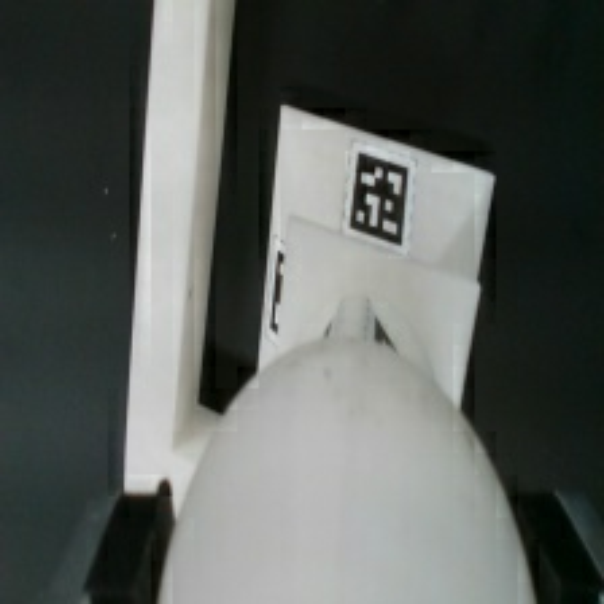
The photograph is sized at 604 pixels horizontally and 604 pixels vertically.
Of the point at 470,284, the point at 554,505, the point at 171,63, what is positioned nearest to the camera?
the point at 554,505

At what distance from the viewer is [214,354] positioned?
20.4 cm

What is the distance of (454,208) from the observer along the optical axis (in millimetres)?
167

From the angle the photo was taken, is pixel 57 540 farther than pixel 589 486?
Yes

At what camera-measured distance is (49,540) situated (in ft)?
0.76

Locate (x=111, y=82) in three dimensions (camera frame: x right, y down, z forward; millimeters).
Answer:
(-87, -54, 192)

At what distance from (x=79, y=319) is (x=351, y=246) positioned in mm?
153

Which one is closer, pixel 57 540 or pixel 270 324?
pixel 270 324

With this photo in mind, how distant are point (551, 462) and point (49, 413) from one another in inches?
9.61

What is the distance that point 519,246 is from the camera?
0.18m

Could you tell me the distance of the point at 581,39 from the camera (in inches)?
6.51

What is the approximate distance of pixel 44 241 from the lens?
0.683 feet

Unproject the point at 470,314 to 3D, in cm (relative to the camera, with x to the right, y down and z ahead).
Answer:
(4.7, 0.3, 12.3)

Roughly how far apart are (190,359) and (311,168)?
0.07 meters

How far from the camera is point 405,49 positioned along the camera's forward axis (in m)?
0.17

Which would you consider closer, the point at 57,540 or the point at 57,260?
the point at 57,260

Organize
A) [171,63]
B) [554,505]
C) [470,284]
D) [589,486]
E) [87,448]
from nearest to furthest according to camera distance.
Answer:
1. [554,505]
2. [470,284]
3. [171,63]
4. [589,486]
5. [87,448]

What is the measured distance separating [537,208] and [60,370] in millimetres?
228

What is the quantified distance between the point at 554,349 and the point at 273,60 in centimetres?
13.9

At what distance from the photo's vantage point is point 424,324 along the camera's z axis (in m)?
0.12

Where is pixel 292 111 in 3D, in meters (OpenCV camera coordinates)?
(-0.006, -0.043, 0.175)

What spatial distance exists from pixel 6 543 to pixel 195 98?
0.19m

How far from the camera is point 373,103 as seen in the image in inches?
7.04
